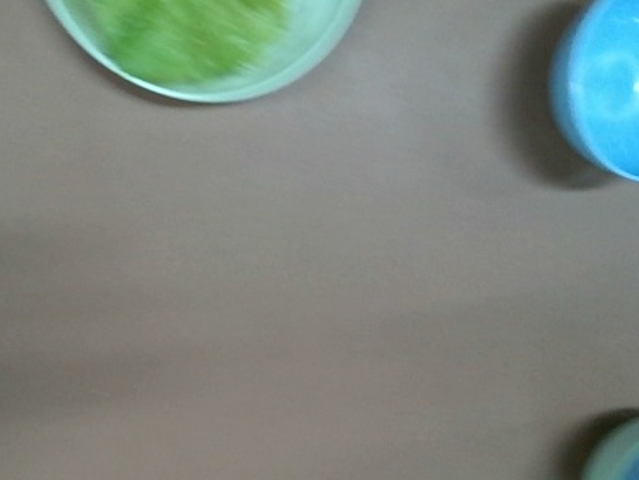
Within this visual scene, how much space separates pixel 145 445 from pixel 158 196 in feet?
0.569

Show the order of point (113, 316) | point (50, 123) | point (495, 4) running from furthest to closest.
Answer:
point (495, 4) > point (113, 316) > point (50, 123)

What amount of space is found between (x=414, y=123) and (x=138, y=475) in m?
0.311

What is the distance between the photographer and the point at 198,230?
1.389 feet

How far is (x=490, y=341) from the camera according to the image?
49.4 cm

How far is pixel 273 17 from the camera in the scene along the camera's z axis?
0.391 m

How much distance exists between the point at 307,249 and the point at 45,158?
182 mm

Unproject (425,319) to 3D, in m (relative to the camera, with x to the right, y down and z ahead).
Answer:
(0.076, 0.058, 0.477)

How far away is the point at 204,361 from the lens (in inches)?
17.15

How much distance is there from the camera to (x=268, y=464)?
1.503 ft

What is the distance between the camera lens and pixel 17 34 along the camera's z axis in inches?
14.86

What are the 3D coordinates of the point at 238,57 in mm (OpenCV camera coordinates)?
(-50, -110, 391)

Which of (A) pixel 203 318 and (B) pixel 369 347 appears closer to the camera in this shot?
(A) pixel 203 318

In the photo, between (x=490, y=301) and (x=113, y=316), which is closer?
(x=113, y=316)

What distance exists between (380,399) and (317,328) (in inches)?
2.94

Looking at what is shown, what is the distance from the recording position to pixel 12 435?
405 mm

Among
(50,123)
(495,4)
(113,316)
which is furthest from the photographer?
(495,4)

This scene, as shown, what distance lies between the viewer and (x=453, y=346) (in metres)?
0.486

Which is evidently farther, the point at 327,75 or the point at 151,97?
the point at 327,75

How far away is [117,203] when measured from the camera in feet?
1.333

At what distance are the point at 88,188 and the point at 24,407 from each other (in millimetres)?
154

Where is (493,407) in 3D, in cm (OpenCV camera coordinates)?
(13.1, 12.8, 50.3)

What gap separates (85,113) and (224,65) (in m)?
0.093
